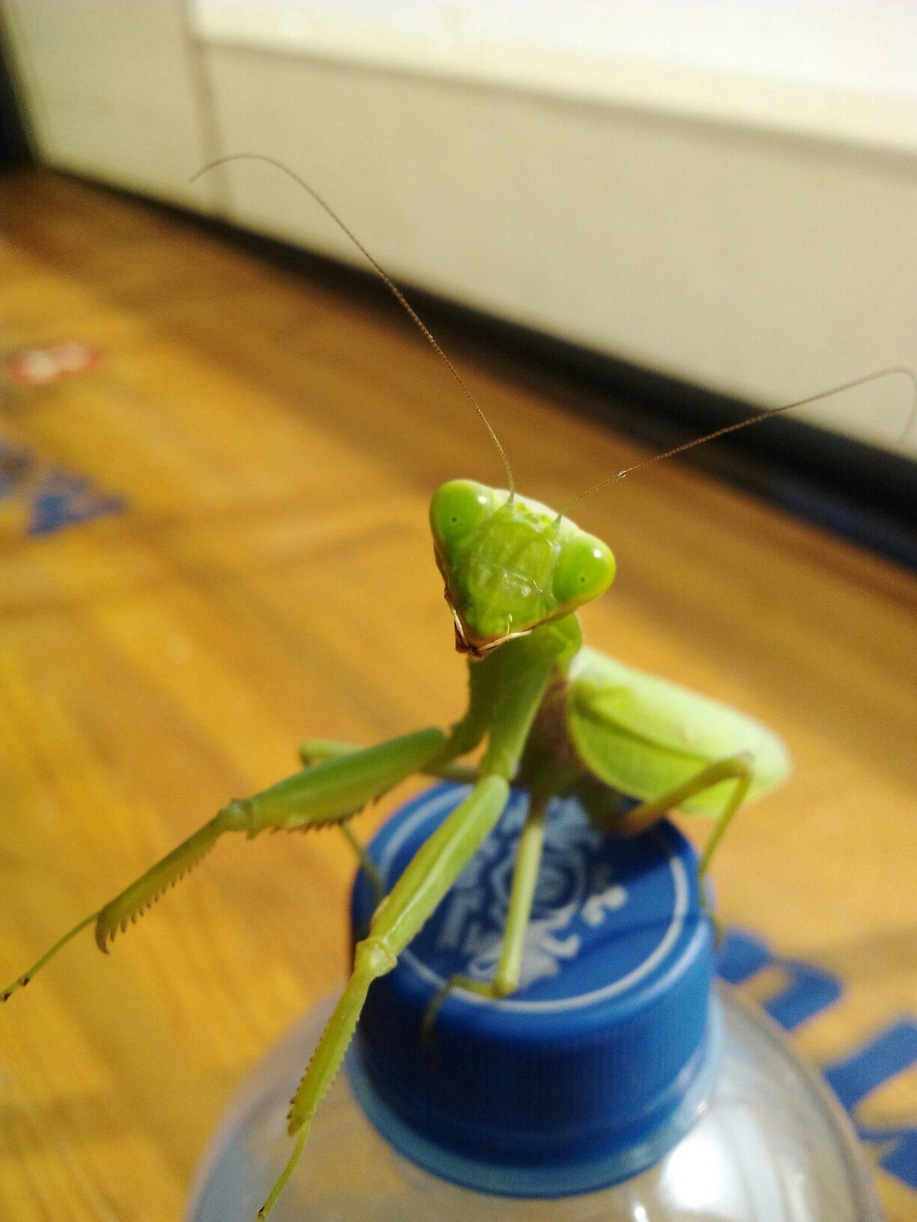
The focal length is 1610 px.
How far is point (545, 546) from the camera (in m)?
0.119
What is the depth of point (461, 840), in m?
0.129
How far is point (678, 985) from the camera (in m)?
0.128
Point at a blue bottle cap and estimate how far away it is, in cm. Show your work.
Pixel: (564, 1016)
Opposite edges: (476, 1188), (604, 836)
Size in the image = √((604 − 476)² + (1188 − 836)²) = 375 px
True size ≈ 3.0 cm
Distance from the camera = focal length × true size / size in the image = 1610 × 3.0 / 375 = 12.9 cm
